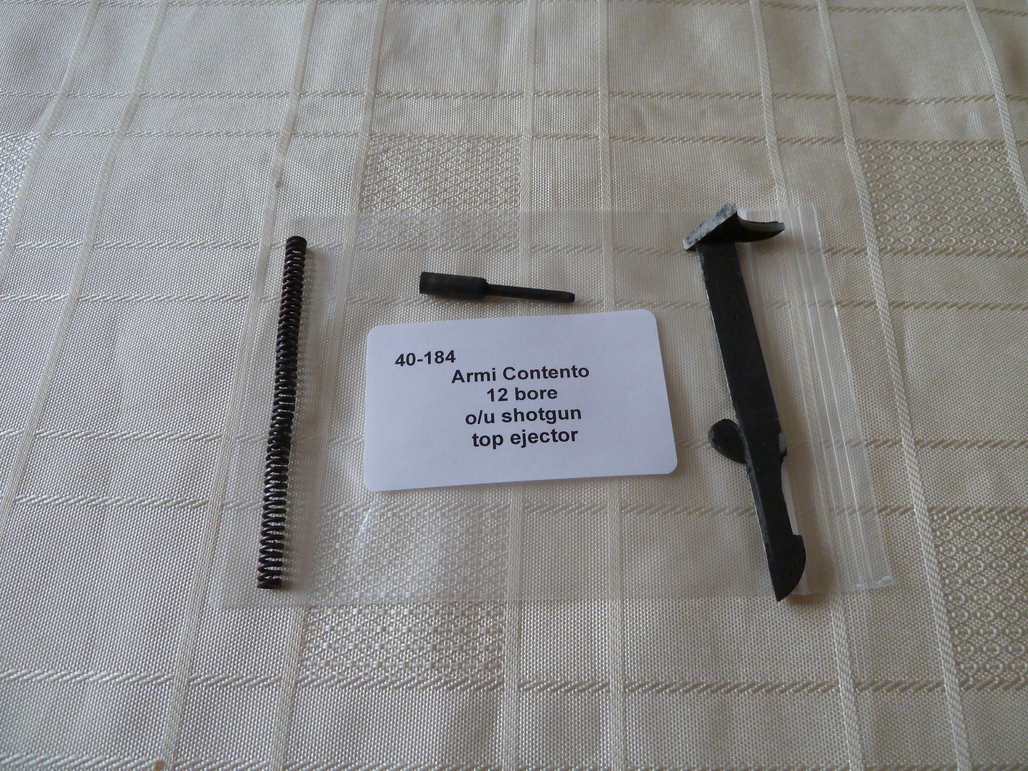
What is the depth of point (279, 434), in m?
0.15
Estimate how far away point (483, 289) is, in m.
0.16
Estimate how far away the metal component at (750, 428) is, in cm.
14.8
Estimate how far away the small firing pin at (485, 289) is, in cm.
16.5
